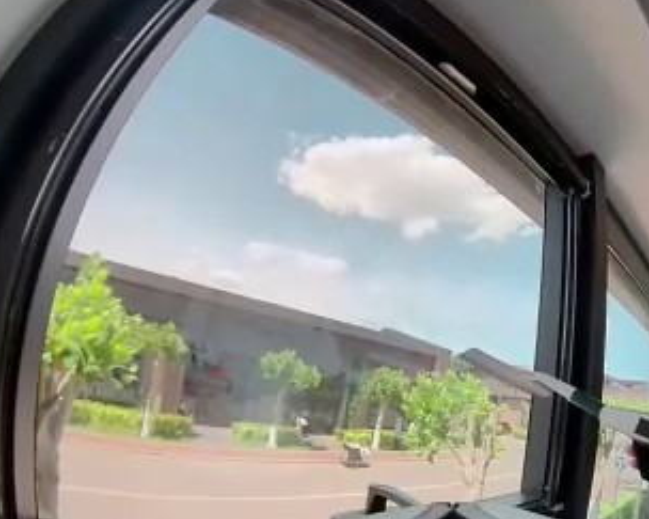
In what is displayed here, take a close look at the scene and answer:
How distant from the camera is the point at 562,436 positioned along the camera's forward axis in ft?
1.46

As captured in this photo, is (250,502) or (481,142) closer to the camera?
(250,502)

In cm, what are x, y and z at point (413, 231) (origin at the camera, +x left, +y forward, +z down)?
(-13.7, 51.4, -4.8)

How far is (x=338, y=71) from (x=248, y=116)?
17.8 cm

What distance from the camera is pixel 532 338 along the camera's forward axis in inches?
22.70

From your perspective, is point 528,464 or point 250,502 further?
point 528,464

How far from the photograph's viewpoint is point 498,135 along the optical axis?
25.59 inches

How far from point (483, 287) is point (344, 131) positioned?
0.36 metres

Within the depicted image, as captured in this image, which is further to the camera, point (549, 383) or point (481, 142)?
point (481, 142)

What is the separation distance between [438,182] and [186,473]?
56.6 cm

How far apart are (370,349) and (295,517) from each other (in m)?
0.24

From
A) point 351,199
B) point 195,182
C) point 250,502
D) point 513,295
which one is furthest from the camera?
point 513,295

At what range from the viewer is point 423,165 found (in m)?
0.56

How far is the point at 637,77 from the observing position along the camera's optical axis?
0.45 m

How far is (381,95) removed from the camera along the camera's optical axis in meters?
0.56

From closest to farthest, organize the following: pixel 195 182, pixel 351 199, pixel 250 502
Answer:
pixel 250 502
pixel 195 182
pixel 351 199

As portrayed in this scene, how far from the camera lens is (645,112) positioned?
487 mm

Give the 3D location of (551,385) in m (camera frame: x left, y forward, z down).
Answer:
(-0.298, 0.336, 0.161)

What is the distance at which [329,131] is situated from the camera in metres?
0.50

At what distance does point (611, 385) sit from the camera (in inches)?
29.07

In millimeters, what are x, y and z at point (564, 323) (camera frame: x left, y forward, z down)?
(-484, 533, 113)

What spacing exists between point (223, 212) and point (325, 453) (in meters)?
0.32

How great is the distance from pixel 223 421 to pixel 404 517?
323mm
